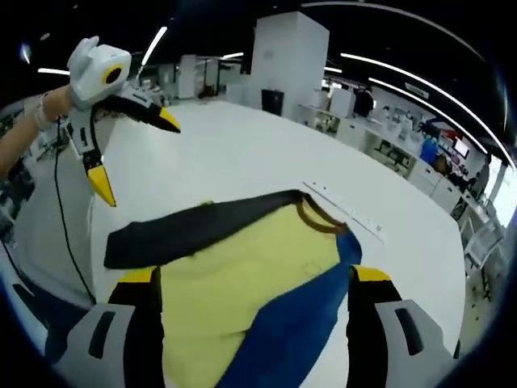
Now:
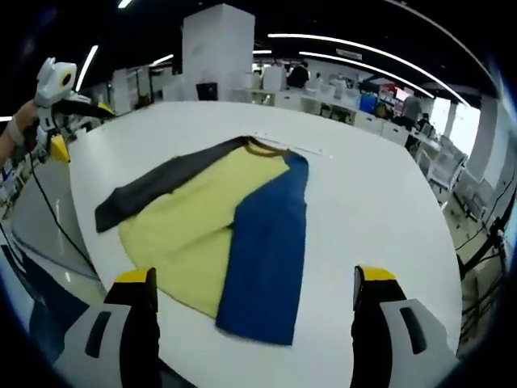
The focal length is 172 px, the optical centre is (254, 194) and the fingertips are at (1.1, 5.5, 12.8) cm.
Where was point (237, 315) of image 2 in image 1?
out of view
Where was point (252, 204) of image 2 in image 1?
[279, 310]
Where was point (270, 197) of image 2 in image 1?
[301, 308]
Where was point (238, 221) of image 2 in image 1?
[254, 329]
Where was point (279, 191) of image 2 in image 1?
[316, 298]
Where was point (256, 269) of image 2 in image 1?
[251, 383]
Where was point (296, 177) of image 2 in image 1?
[341, 277]
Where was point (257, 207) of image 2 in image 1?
[283, 316]
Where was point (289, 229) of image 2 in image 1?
[305, 349]
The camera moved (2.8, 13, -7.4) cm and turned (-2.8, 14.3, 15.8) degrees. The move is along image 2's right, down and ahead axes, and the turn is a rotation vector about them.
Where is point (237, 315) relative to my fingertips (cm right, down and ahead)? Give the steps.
Match in image 1: out of view, so can't triangulate
Estimated depth ≈ 15.3 cm
Right of the camera ≈ -1.8 cm
Down from the camera ≈ 13.2 cm
Offset = (right, down, depth) − fingertips = (-1.8, 13.2, 15.3) − (1.1, 5.5, 12.8) = (-2.9, 7.7, 2.5) cm
Between the fingers? no
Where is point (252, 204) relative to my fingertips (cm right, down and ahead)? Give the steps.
Match in image 1: (279, 310)
Lens distortion: too large to triangulate
Estimated depth ≈ 28.4 cm
Right of the camera ≈ -0.4 cm
Down from the camera ≈ 1.5 cm
Offset = (right, down, depth) − fingertips = (-0.4, 1.5, 28.4) − (1.1, 5.5, 12.8) = (-1.5, -4.0, 15.6) cm
Between the fingers? no
